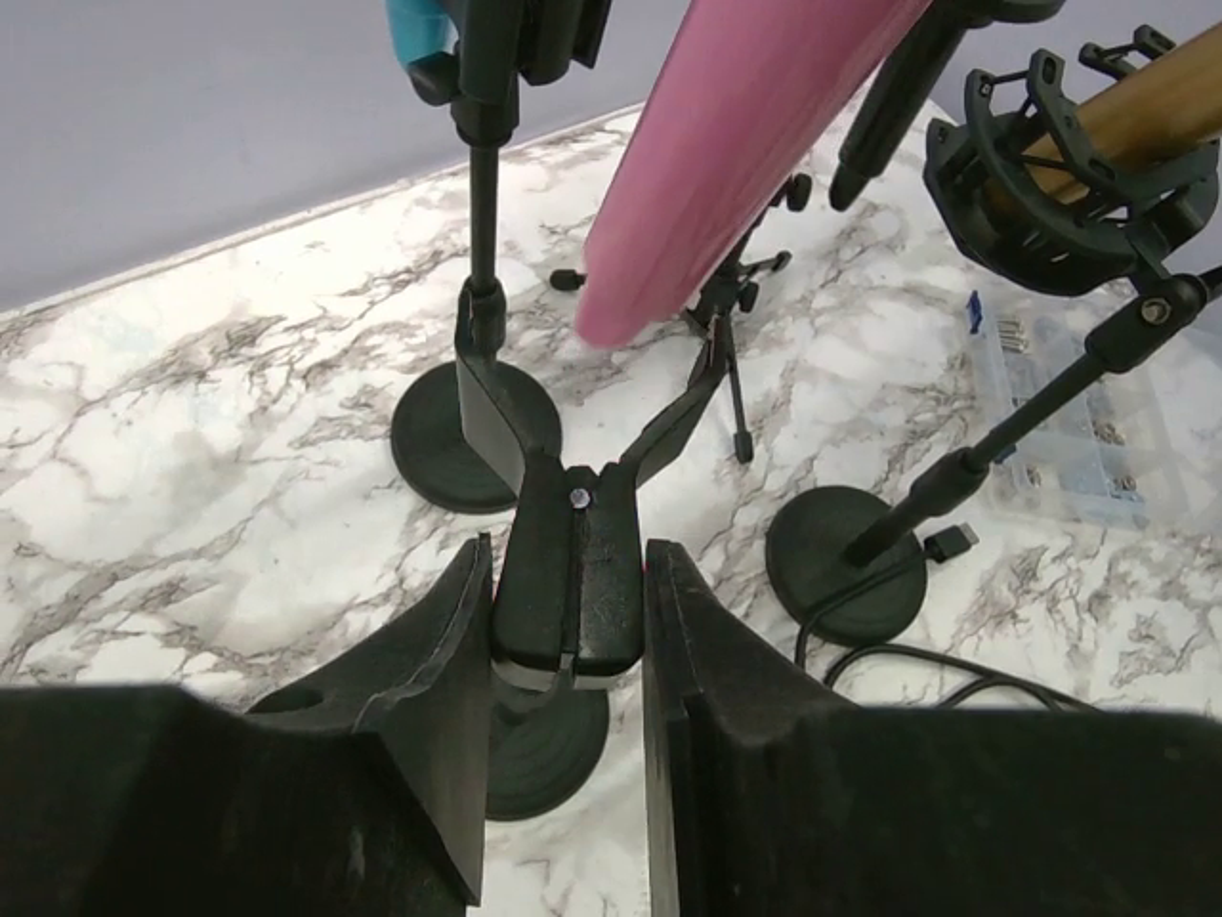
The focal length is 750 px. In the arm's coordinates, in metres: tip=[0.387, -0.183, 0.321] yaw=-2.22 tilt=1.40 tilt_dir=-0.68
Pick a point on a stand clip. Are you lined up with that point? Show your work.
Stand clip: pixel (569, 545)
Where the gripper would land if it went straight down: (584, 562)
Gap right in the image ≈ -0.005 m
Gap up in the image ≈ -0.004 m
Image right, in the arm's axes = (cos(yaw), sin(yaw)) = (cos(-2.22), sin(-2.22)) = (-0.605, -0.797)
Image up, in the arm's axes = (-sin(yaw), cos(yaw)) = (0.797, -0.605)
Move = gap right × image right + gap up × image up = -0.005 × (-0.605, -0.797) + (-0.004) × (0.797, -0.605) = (0.000, 0.006) m
New position = tip + move = (0.387, -0.183) + (0.000, 0.006) = (0.387, -0.177) m
Distance to move = √(0.000² + 0.006²) = 0.006 m
Lined up (within 0.02 m)? 0.006 < 0.02, so yes
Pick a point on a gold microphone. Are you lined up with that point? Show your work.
Gold microphone: pixel (1127, 115)
Where the gripper would land if it went straight down: (584, 562)
Gap right in the image ≈ 0.179 m
Gap up in the image ≈ 0.168 m
Image right, in the arm's axes = (cos(yaw), sin(yaw)) = (cos(-2.22), sin(-2.22)) = (-0.605, -0.797)
Image up, in the arm's axes = (-sin(yaw), cos(yaw)) = (0.797, -0.605)
Move = gap right × image right + gap up × image up = 0.179 × (-0.605, -0.797) + 0.168 × (0.797, -0.605) = (0.026, -0.244) m
New position = tip + move = (0.387, -0.183) + (0.026, -0.244) = (0.413, -0.427) m
Distance to move = √(0.026² + (-0.244)²) = 0.245 m
Lined up (within 0.02 m)? 0.245 ≥ 0.02, so no
